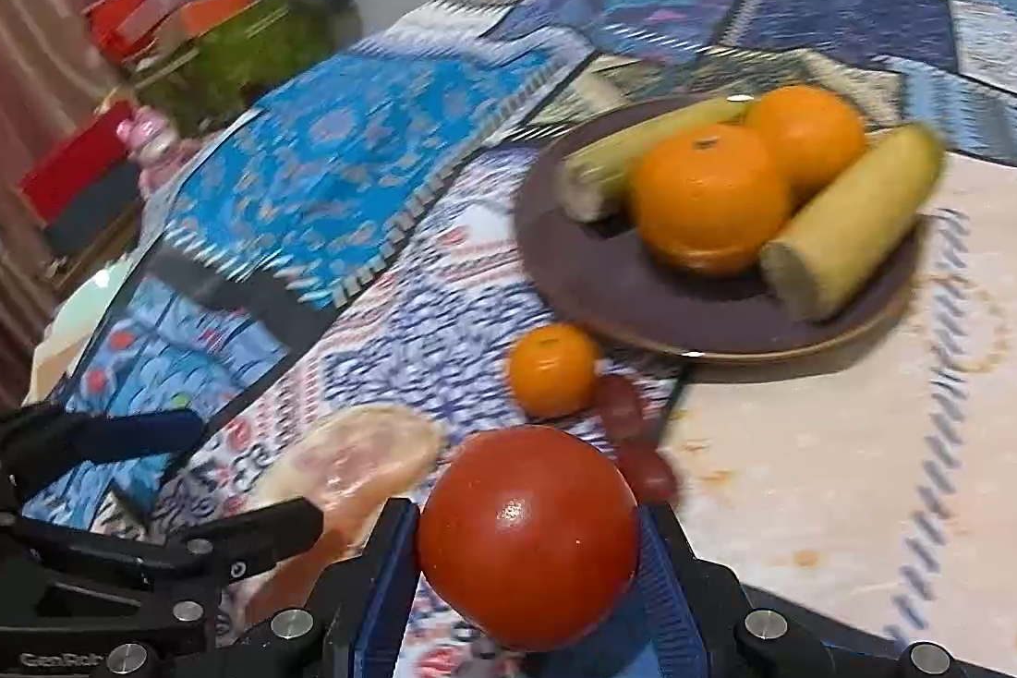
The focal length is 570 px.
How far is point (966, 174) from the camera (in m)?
0.24
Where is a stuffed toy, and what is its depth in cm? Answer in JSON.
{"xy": [151, 139], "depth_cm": 75.3}
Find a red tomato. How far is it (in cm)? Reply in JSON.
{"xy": [527, 536], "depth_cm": 10.5}
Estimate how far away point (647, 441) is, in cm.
19.2
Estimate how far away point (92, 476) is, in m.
0.25
